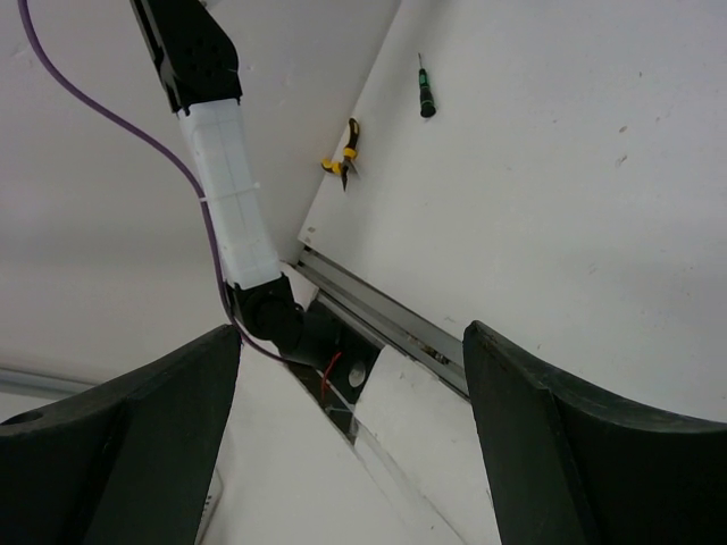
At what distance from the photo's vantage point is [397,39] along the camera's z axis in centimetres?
74.2

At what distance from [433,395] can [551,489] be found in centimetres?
34.0

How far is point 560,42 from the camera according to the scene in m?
0.424

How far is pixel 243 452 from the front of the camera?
27.75 inches

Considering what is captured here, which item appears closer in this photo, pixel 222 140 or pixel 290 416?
pixel 222 140

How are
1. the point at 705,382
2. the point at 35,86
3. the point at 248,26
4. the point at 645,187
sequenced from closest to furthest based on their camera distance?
the point at 705,382
the point at 645,187
the point at 35,86
the point at 248,26

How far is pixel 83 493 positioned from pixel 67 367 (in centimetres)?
77.6

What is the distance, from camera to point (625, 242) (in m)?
0.309

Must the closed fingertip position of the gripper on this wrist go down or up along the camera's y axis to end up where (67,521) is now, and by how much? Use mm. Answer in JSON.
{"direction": "down", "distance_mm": 17}

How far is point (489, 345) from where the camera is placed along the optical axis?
120mm

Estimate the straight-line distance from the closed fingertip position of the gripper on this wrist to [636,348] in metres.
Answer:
0.221

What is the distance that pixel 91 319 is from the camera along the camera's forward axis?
2.309 feet

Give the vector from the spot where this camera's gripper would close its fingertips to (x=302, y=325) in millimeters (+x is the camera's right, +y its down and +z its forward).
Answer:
(-69, 39, 379)

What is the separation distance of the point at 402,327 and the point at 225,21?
54.8 centimetres

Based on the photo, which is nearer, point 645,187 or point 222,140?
point 645,187

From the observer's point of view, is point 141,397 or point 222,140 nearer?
point 141,397

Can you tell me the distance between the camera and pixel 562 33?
1.400 ft

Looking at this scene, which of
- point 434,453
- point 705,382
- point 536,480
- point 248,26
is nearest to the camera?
point 536,480

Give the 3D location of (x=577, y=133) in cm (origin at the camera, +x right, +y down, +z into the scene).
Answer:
(17.8, -11.9, 37.4)

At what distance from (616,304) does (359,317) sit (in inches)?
12.90

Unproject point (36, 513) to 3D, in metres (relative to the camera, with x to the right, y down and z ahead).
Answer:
(-0.045, 0.033, 0.061)

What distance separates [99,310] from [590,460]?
2.579 feet

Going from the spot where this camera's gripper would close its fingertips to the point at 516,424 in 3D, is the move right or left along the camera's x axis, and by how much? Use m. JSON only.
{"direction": "right", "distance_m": 0.038}

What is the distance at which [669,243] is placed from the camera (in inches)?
11.20

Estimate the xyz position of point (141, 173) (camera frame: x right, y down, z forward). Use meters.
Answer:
(-0.344, -0.158, 0.684)

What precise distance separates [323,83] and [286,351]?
49.0 centimetres

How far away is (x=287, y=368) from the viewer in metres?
0.676
